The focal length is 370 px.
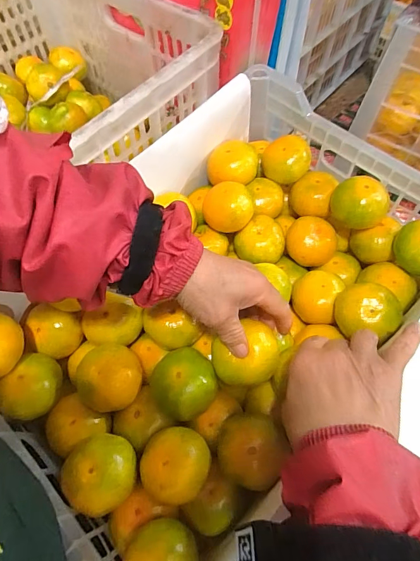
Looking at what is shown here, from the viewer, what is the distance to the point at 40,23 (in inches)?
28.08

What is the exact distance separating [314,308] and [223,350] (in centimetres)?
13.3

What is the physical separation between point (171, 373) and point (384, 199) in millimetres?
314

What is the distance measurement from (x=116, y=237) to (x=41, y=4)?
0.672 m

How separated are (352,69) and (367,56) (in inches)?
2.00

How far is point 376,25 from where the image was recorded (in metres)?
0.952

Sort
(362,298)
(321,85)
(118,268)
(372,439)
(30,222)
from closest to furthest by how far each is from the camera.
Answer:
1. (372,439)
2. (30,222)
3. (118,268)
4. (362,298)
5. (321,85)

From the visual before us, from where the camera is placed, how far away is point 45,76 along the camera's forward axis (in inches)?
25.00

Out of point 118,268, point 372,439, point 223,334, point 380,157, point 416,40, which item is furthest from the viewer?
point 416,40

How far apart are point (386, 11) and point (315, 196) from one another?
31.23 inches

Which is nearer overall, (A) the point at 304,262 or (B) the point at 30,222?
(B) the point at 30,222

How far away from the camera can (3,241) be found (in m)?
0.235

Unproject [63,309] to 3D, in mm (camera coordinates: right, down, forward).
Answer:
(-153, 30, 385)

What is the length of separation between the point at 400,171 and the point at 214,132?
235mm

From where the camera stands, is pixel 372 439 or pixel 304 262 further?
pixel 304 262

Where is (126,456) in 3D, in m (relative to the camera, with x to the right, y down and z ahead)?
(-0.075, 0.159, 0.332)

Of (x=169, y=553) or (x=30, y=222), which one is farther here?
(x=169, y=553)

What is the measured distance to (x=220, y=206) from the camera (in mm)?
439

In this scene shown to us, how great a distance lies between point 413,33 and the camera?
473 millimetres

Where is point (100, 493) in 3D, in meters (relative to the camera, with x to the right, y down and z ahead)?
(-0.093, 0.180, 0.312)

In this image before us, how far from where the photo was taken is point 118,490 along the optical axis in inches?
12.47

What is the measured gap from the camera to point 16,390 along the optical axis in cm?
35.6

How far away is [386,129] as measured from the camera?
58.3cm
